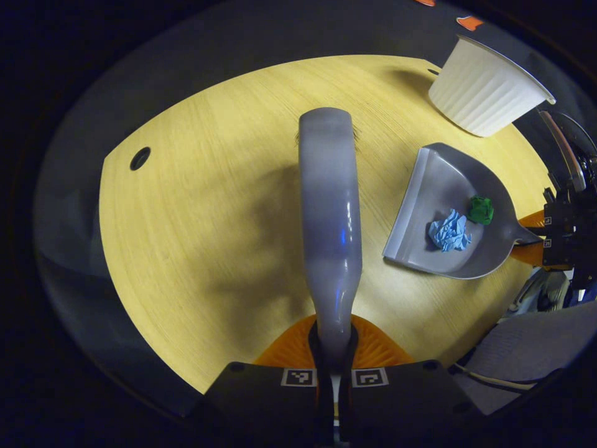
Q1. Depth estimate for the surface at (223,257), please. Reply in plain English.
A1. In this image, the depth of the surface at (223,257) is roughly 22.0 centimeters.

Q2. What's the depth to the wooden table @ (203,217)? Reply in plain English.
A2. The estimated depth of the wooden table @ (203,217) from the camera is 22.9 centimeters.

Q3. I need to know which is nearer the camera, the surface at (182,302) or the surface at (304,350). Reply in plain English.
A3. Depth-wise, of the surface at (182,302) and the surface at (304,350), the nearer is the surface at (304,350).

